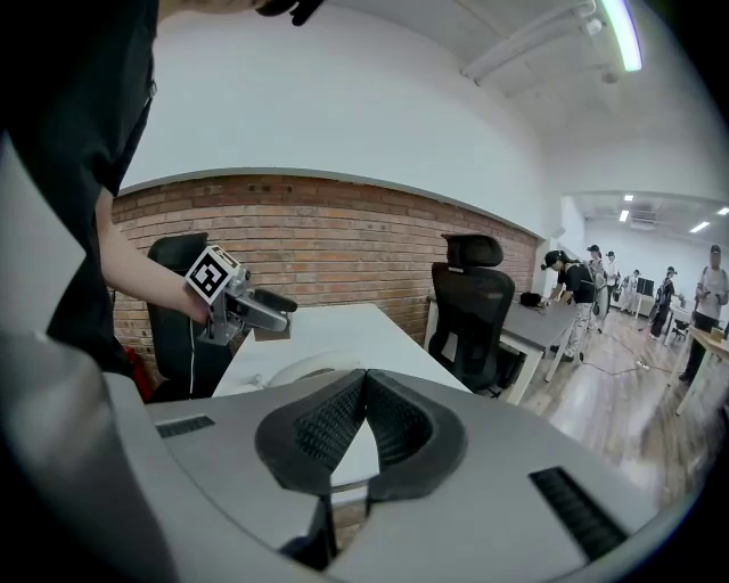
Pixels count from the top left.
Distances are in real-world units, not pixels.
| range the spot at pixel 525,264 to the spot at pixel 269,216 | 2799mm |
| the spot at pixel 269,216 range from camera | 780mm |
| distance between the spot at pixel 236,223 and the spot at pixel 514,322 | 1533mm |
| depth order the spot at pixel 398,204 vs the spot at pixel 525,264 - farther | the spot at pixel 525,264 |
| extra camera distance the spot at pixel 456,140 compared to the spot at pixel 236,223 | 194mm |
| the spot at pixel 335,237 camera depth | 919mm |
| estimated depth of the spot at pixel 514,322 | 737mm |
